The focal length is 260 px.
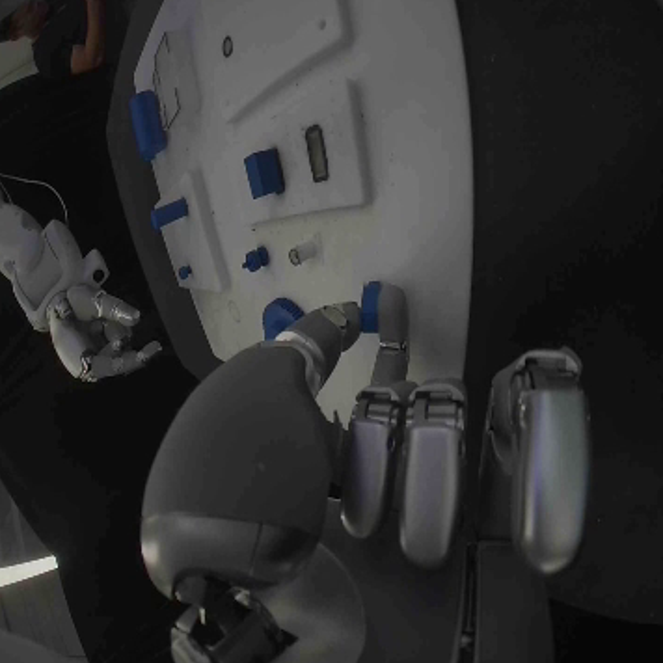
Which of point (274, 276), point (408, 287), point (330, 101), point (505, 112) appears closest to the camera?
point (505, 112)

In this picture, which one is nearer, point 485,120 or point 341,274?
point 485,120

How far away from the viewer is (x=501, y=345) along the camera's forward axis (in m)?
0.114

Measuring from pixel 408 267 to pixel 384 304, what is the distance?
21 mm

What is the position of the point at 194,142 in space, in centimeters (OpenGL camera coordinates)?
(-13.3, 15.1, -20.5)

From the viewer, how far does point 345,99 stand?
4.05 inches

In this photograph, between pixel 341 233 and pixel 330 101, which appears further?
pixel 341 233

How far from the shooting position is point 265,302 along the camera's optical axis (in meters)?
0.236

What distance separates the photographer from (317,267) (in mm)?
173

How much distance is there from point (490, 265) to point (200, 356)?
1.692 ft

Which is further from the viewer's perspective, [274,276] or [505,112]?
[274,276]

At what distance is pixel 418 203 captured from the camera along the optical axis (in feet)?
0.369

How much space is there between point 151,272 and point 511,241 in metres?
0.658

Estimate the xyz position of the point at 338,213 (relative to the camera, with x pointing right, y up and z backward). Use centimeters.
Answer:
(0.4, 5.6, -14.4)

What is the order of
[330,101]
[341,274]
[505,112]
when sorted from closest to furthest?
[505,112] < [330,101] < [341,274]

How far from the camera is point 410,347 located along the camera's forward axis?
14.9cm

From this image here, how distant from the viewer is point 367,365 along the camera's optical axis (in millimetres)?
179

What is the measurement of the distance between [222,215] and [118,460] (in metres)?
1.357

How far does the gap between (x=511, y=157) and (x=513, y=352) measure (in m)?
0.076

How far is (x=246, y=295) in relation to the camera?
0.833 feet

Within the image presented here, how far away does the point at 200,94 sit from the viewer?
173 millimetres

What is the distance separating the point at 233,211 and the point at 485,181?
0.196 m

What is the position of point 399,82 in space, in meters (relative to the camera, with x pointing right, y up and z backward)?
(0.030, 0.090, -0.092)
